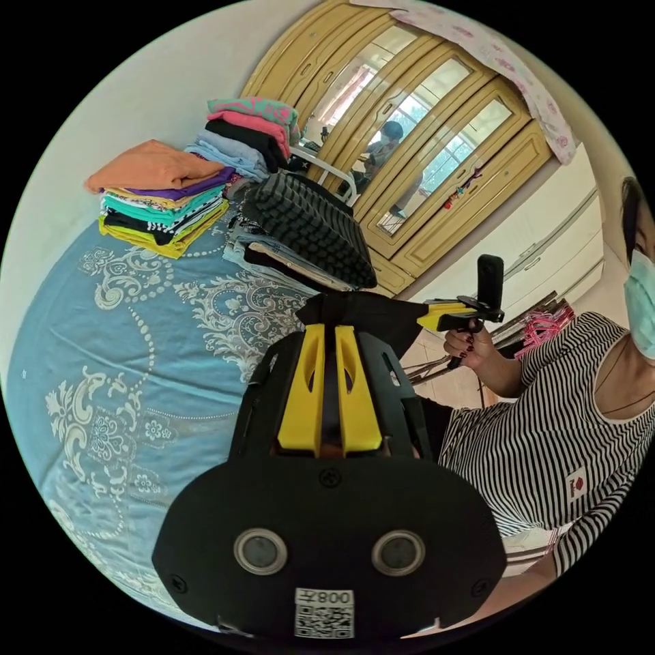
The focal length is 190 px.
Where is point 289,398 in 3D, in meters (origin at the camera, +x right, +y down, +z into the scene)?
(-0.017, 0.027, 0.077)

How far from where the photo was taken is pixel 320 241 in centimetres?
44.0

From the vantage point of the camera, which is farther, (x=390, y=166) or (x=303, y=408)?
(x=390, y=166)

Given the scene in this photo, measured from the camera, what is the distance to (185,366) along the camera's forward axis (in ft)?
1.070

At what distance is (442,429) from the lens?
458mm

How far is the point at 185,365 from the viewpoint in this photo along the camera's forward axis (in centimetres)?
32.7

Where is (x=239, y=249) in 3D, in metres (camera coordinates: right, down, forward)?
(-0.251, -0.233, 0.465)

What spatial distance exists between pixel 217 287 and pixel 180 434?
1.180ft

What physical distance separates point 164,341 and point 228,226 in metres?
0.426

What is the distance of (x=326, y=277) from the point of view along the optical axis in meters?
0.550

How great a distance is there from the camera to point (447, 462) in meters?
0.385

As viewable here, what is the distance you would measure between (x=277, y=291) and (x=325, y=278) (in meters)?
0.146

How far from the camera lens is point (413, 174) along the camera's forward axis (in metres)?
0.904

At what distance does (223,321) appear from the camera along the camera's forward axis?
41.5 cm

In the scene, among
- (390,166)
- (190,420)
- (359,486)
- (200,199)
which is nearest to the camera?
(359,486)

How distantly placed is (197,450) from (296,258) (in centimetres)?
50.9

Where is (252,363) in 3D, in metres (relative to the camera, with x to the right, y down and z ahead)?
(-0.178, 0.066, 0.410)

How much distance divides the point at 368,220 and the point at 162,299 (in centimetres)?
138.1

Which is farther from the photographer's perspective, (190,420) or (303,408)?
(190,420)

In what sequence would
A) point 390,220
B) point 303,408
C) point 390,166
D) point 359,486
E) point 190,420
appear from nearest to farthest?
point 359,486
point 303,408
point 190,420
point 390,166
point 390,220

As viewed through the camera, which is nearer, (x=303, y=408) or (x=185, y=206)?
(x=303, y=408)

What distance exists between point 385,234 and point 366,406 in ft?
5.306

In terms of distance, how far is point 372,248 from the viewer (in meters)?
1.470
